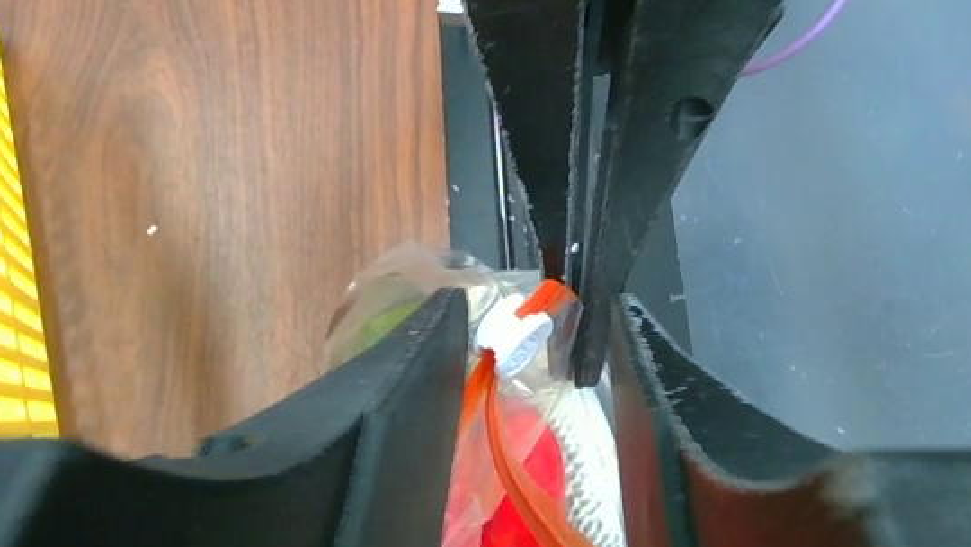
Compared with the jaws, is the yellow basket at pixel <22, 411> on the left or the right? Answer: left
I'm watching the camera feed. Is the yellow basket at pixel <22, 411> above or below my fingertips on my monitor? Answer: below
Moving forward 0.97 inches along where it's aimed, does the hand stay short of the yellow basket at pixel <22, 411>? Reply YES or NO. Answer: YES
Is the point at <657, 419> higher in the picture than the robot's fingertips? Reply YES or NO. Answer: NO
